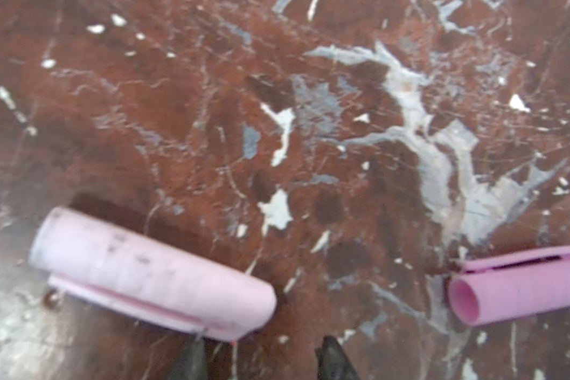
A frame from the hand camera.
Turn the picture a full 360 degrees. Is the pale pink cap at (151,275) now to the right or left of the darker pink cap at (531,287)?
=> Left.
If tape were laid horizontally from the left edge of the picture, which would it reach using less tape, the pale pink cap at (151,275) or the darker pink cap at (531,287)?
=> The pale pink cap.
